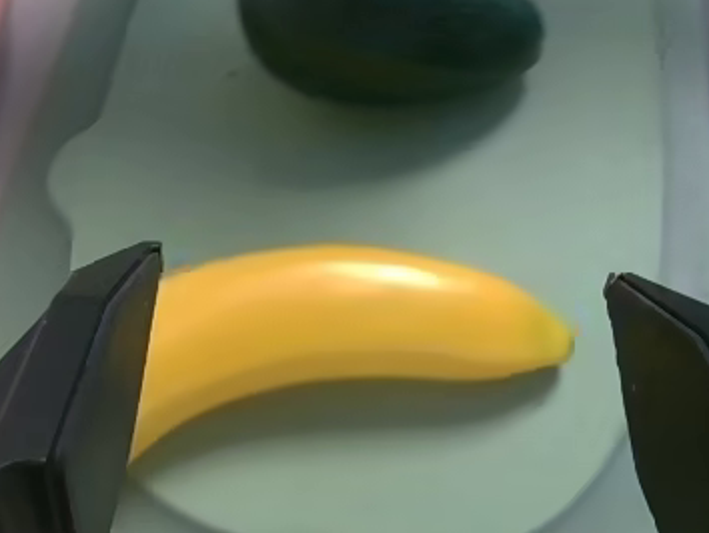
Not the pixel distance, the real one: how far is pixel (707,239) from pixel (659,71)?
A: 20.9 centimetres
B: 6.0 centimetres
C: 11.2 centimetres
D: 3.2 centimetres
B
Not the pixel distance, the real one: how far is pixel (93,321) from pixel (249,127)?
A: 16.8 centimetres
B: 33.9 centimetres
A
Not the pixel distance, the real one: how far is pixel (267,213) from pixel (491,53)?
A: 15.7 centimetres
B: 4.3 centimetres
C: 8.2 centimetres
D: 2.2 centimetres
C
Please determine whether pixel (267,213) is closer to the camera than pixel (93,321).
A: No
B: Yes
A
